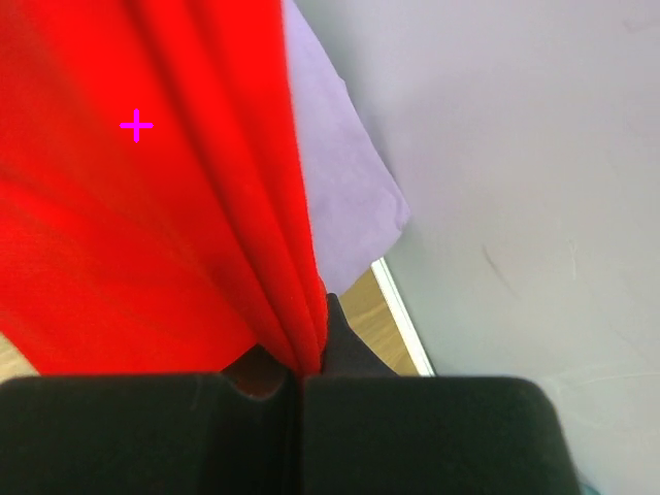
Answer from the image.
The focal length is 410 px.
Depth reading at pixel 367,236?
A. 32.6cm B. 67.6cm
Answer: A
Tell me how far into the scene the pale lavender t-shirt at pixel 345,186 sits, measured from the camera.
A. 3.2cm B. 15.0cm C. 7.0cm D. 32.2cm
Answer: D
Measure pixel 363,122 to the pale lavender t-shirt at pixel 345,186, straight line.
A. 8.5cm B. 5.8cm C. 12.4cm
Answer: B
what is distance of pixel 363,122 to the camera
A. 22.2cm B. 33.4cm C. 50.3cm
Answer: B
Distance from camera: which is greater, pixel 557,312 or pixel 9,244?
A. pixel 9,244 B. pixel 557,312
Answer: B
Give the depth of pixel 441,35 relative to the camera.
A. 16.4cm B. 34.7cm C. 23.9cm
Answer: C
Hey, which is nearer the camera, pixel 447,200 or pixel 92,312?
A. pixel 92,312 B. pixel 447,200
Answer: A
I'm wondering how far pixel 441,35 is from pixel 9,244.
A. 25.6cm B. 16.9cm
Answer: A
